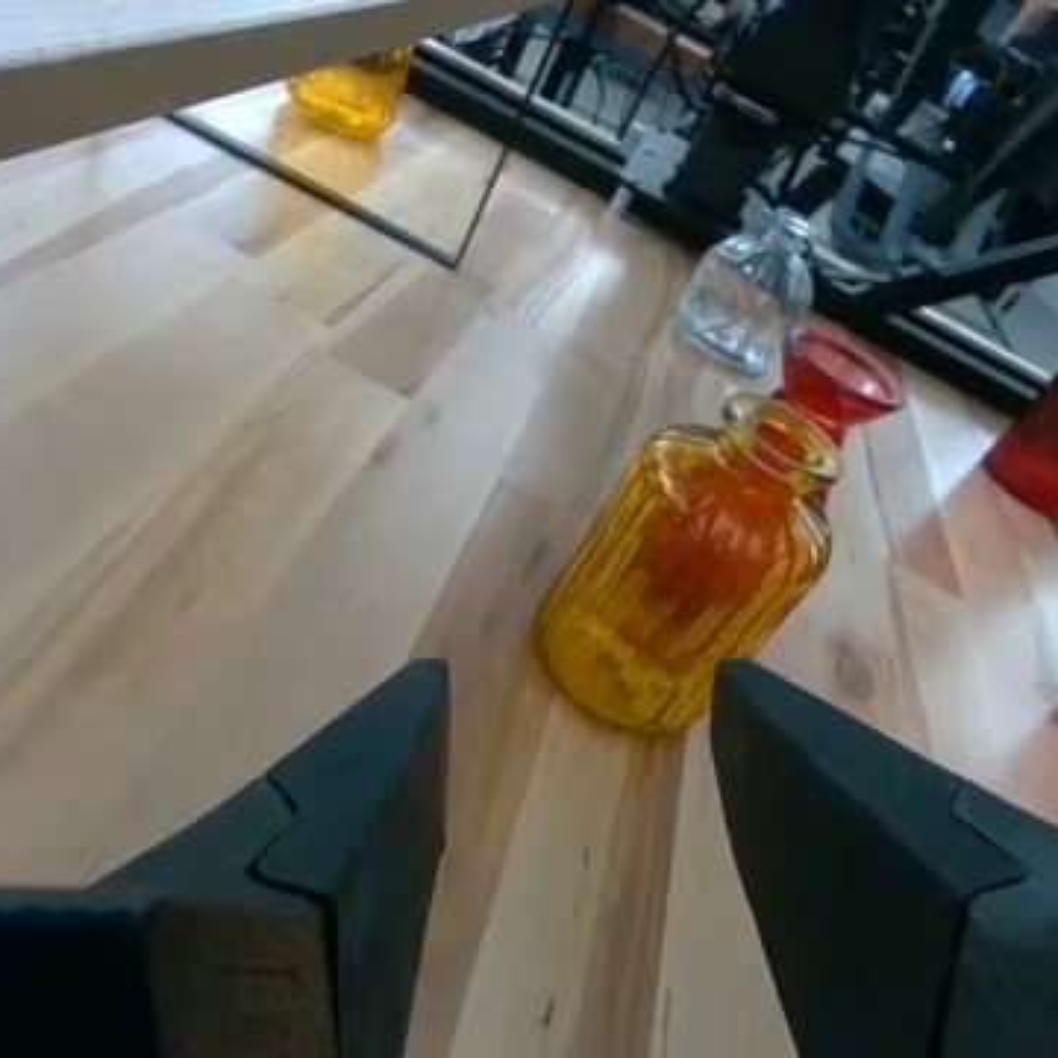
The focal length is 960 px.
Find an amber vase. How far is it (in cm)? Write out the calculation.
Pixel: (695, 568)
Edge pixels: (593, 719), (798, 411)
Size in pixels = √((798 − 593)² + (719 − 411)²) = 370 px
Real size ≈ 10.4 cm
Depth = focal length × real size / size in pixels = 960 × 10.4 / 370 = 27.0 cm
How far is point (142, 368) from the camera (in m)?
0.317
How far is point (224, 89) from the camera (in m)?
0.155
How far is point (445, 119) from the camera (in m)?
0.671
